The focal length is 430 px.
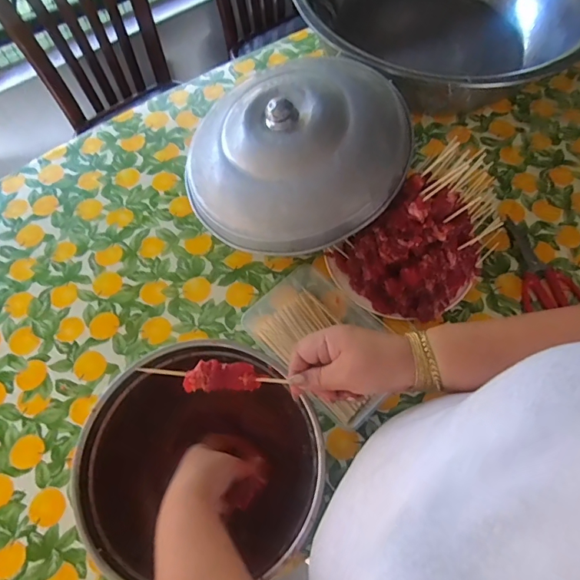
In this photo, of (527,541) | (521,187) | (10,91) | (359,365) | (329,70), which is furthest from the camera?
(10,91)

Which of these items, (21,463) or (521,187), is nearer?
(21,463)

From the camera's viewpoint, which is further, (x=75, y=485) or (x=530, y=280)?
(x=530, y=280)

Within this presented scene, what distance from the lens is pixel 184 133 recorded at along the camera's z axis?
2.888ft

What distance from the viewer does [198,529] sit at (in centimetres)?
39.2

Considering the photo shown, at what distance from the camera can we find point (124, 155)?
2.802ft

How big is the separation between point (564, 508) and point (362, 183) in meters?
0.511

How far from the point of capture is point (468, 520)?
20.9 cm

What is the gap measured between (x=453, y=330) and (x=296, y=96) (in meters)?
0.430

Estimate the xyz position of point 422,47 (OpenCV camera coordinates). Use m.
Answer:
(0.313, -0.576, 1.029)

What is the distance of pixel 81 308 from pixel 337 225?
0.446 meters

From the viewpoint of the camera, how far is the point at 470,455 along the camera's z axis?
242 millimetres

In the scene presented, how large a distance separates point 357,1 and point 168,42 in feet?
2.493

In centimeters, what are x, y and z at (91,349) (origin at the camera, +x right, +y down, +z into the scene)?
(-31.9, 9.6, 67.8)

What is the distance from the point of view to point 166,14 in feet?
4.658

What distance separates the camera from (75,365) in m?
0.666

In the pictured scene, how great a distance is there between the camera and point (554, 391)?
9.01 inches

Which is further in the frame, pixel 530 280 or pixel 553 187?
pixel 553 187

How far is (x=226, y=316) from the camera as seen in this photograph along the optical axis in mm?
705

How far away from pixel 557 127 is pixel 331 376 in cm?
82.3

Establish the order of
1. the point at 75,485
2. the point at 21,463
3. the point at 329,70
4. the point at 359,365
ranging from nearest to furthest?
1. the point at 359,365
2. the point at 75,485
3. the point at 21,463
4. the point at 329,70

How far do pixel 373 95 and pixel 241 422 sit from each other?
541 millimetres

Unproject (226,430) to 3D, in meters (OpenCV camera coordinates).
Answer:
(-0.095, 0.210, 0.634)
